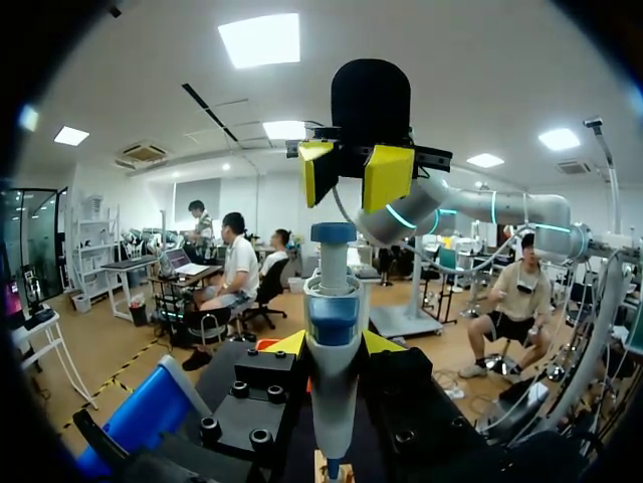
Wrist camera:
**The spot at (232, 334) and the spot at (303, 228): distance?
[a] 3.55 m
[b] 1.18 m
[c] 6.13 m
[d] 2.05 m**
a

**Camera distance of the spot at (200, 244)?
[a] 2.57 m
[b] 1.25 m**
a

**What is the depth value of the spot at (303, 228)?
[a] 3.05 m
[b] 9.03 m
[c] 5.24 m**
c

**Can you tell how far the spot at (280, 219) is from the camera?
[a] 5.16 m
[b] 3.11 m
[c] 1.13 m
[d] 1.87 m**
a

